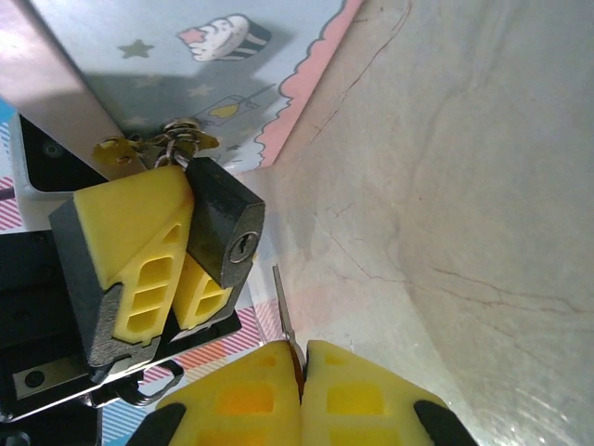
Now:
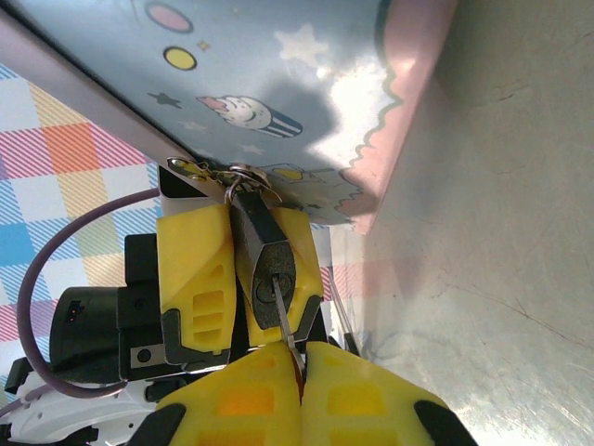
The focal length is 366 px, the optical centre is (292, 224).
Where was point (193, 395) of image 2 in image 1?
on the gripper
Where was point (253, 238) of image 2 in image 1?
moved
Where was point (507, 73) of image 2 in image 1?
out of view
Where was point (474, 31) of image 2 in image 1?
out of view
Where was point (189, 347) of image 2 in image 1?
moved
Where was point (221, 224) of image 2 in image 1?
moved
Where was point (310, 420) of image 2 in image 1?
on the gripper
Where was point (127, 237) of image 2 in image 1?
moved
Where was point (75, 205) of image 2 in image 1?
out of view
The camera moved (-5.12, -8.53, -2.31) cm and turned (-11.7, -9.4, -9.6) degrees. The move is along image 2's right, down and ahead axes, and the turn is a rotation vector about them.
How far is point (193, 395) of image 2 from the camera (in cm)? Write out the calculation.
Match in image 1: it moves with the camera, so can't triangulate
Depth ≈ 6.6 cm
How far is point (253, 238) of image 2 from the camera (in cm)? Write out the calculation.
Match in image 1: it moved, so can't triangulate
Depth ≈ 10.5 cm
